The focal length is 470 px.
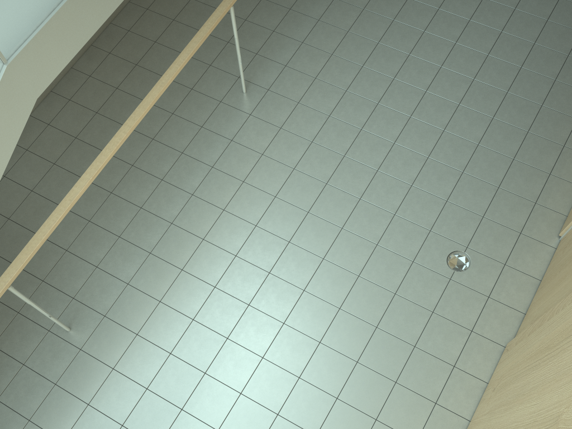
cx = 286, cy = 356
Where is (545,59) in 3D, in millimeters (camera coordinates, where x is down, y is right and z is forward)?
(-2732, 2387, 4365)

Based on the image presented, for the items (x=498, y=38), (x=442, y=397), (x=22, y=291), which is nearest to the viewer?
(x=442, y=397)

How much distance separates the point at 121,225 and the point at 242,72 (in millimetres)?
1737

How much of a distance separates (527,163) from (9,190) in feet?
14.8

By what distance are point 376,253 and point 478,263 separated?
0.81 metres

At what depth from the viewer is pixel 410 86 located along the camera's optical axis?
4.34m

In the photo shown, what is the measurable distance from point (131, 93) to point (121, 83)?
6.4 inches

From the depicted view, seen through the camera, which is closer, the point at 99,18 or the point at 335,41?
the point at 99,18

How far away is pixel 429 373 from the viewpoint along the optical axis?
11.6 ft

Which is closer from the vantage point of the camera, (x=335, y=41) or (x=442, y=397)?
(x=442, y=397)

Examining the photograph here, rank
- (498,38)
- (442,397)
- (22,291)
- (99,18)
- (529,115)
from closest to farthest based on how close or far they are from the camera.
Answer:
1. (99,18)
2. (442,397)
3. (22,291)
4. (529,115)
5. (498,38)

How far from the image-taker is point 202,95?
4.43 meters

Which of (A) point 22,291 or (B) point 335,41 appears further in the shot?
(B) point 335,41

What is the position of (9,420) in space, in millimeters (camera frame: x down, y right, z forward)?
(483, -2096, 3594)

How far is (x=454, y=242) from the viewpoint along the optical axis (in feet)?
12.7

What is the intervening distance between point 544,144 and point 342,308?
233cm

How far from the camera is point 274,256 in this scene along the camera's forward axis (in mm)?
3899

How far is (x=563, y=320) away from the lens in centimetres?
258

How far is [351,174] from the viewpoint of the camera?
161 inches

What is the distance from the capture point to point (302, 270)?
385 cm

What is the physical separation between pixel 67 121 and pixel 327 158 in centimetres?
245

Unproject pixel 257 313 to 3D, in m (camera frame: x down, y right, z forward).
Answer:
(-0.34, -0.22, 3.76)

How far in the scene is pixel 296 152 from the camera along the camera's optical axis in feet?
13.7
